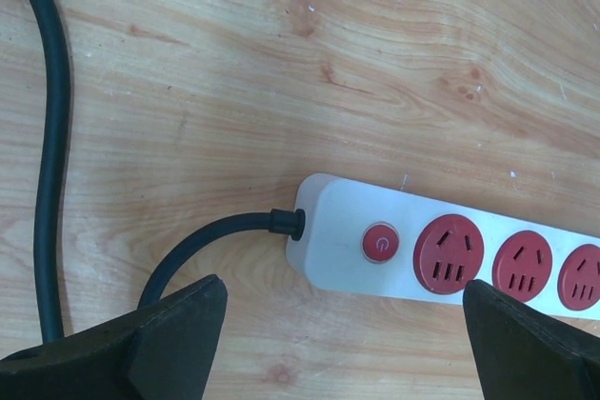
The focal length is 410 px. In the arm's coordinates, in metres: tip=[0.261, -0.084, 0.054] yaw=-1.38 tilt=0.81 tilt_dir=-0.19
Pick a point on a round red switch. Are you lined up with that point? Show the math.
Round red switch: pixel (380, 238)
Spot straight below the gripper: (329, 273)
Gap right in the image: about 0.022 m
Gap up in the image: about 0.013 m
Image right, in the arm's axes = (cos(yaw), sin(yaw)) = (cos(-1.38), sin(-1.38)) = (0.190, -0.982)
Image up, in the arm's axes = (-sin(yaw), cos(yaw)) = (0.982, 0.190)
Move = gap right * image right + gap up * image up = 0.022 * (0.190, -0.982) + 0.013 * (0.982, 0.190) = (0.017, -0.019) m
Goal = tip + move = (0.261, -0.084) + (0.017, -0.019) = (0.278, -0.103) m
Distance to move = sqrt(0.017^2 + (-0.019)^2) = 0.025 m
Lined up (within 0.02 m)? 0.025 >= 0.02, so no
